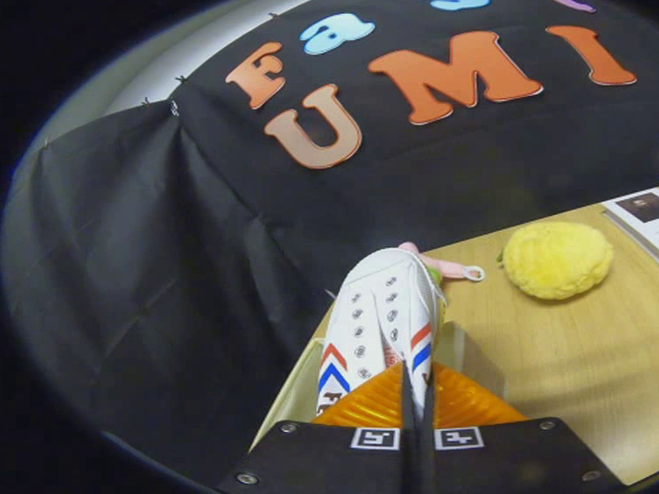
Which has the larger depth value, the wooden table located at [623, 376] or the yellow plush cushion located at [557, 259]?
the yellow plush cushion
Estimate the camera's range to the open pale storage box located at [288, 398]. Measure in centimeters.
26.6 centimeters
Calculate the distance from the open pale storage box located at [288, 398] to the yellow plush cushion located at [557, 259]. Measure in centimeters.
37.5 centimeters
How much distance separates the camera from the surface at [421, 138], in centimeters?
65.3 centimeters
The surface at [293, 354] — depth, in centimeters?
113.3 centimeters
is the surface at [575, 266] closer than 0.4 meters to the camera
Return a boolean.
true
